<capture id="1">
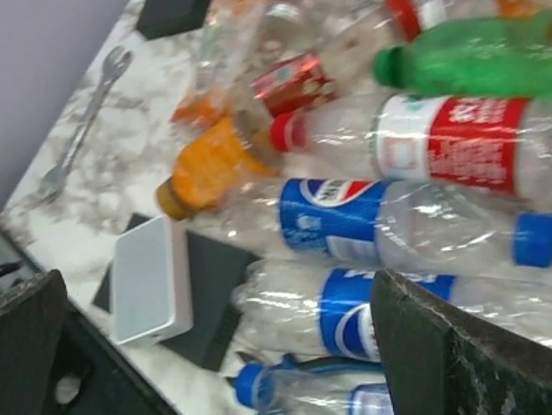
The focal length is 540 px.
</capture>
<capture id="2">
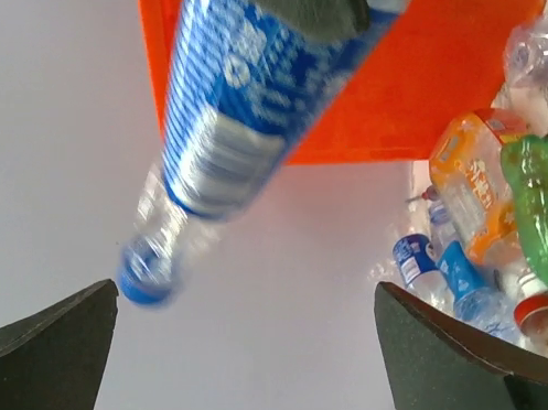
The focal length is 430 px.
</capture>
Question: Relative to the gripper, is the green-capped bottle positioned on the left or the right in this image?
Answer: right

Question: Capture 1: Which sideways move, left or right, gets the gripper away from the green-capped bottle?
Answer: left

